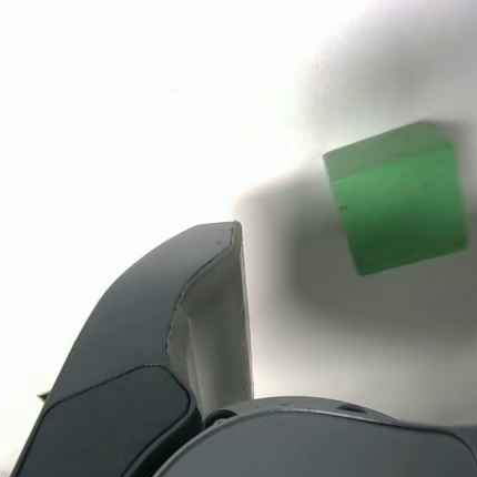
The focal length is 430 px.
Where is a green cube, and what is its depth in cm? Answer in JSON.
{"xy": [398, 196], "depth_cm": 14.6}
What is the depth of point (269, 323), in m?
0.224
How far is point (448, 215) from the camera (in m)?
0.148
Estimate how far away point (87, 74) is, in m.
0.175
